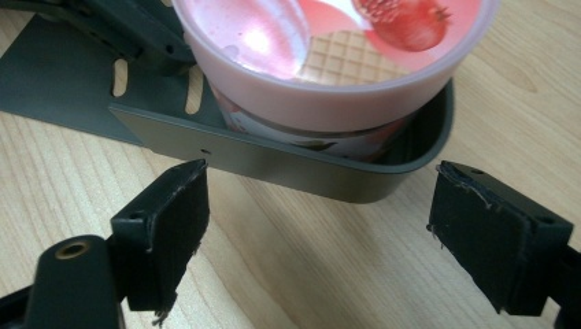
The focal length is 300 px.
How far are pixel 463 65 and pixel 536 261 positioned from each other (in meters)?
0.133

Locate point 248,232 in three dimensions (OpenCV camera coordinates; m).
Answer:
(-0.018, 0.029, 0.130)

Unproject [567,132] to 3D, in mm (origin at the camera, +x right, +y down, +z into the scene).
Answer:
(140, -17, 148)

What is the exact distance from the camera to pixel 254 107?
8.6 centimetres

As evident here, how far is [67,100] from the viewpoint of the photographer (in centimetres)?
15.1

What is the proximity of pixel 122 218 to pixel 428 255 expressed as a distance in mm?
118

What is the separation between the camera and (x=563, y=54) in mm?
165

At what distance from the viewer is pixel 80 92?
0.501ft

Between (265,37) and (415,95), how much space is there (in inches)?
1.67

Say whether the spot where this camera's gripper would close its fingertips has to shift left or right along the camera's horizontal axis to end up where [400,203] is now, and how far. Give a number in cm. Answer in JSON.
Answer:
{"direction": "right", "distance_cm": 4.2}

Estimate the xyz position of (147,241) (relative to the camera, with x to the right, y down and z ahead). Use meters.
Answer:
(-0.030, 0.016, 0.062)

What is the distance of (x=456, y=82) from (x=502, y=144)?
39 mm

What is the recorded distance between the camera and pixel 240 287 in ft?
0.403

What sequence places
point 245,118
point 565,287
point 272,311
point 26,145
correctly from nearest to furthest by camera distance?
point 565,287, point 245,118, point 272,311, point 26,145

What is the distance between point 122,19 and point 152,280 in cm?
9.7

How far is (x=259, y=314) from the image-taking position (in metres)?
0.119

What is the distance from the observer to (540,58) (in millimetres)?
164

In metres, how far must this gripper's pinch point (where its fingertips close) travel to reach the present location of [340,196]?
0.022

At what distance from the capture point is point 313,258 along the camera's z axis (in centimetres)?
12.7

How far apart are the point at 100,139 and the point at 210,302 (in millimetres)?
95

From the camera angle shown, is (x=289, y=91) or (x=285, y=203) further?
(x=285, y=203)

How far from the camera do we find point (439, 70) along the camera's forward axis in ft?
0.242

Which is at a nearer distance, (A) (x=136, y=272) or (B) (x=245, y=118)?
(A) (x=136, y=272)

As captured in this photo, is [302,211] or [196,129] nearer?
[196,129]

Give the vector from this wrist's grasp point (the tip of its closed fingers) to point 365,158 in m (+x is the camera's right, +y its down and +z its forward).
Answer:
(0.020, -0.011, 0.003)

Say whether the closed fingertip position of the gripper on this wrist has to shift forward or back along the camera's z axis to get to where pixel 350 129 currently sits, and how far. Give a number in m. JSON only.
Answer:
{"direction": "back", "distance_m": 0.026}

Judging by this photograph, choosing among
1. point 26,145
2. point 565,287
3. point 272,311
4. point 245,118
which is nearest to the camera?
point 565,287
